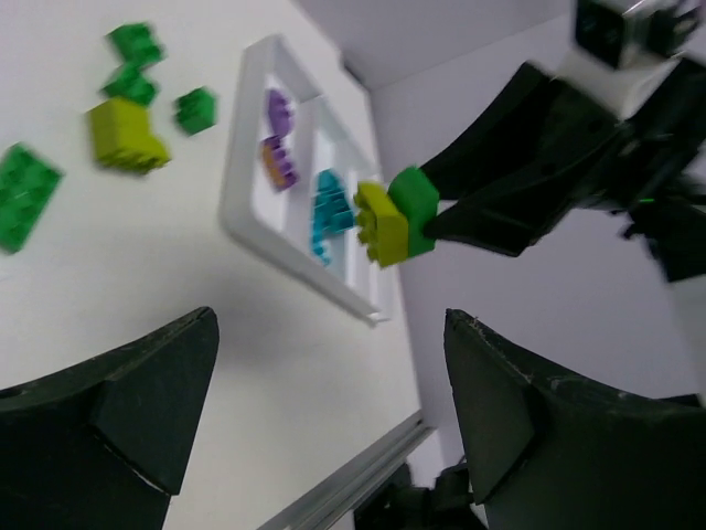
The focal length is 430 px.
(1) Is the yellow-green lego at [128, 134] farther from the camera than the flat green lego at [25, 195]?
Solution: Yes.
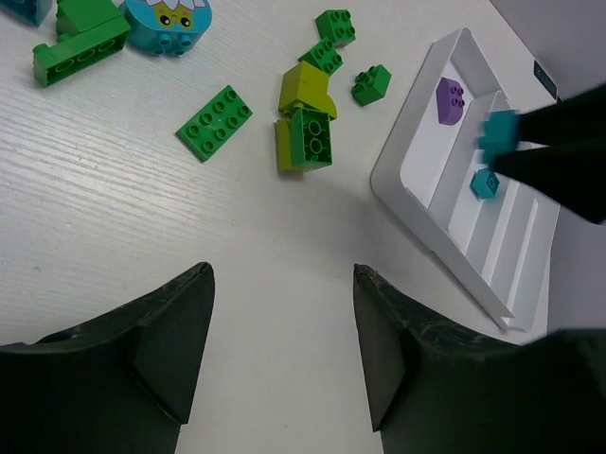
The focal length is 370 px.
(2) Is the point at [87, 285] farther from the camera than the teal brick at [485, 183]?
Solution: No.
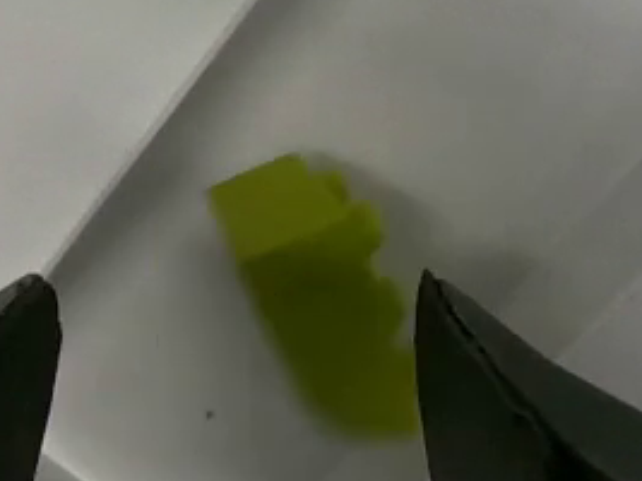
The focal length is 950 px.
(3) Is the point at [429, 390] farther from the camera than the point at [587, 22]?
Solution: No.
